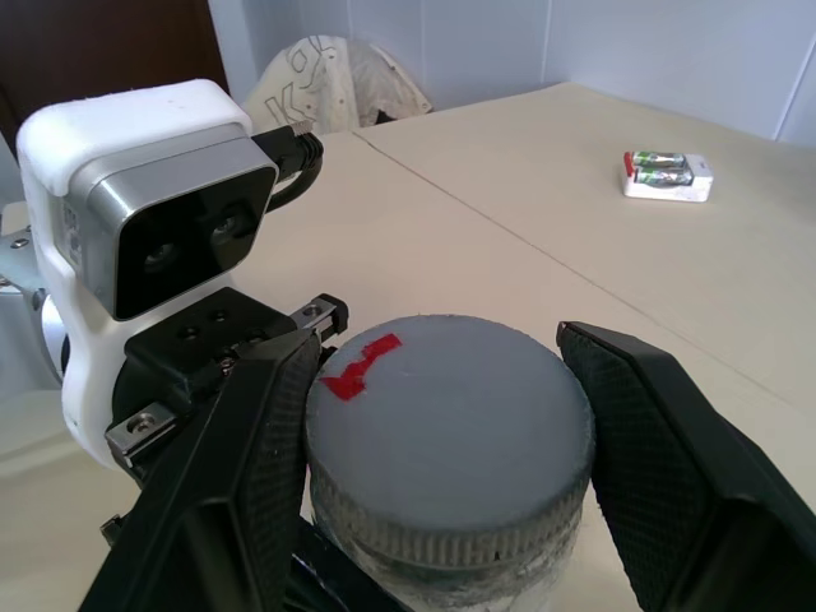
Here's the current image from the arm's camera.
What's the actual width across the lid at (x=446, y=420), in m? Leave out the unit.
0.044
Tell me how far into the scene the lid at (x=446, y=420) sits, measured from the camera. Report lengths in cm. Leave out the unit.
8.1
